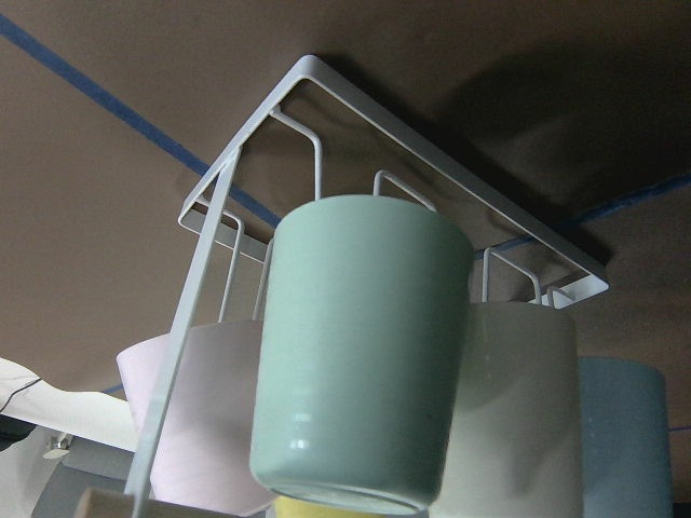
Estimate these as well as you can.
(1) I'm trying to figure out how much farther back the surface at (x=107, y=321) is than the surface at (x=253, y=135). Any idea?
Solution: About 0.180 m.
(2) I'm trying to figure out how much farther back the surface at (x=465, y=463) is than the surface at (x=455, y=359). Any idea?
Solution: About 0.029 m.
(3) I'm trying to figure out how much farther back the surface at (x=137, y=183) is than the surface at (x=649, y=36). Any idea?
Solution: About 0.091 m.
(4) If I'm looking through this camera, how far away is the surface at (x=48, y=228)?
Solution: About 0.325 m.
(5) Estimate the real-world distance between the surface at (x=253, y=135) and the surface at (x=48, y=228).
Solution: About 0.170 m.
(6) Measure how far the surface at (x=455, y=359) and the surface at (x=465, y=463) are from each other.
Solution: About 0.053 m.
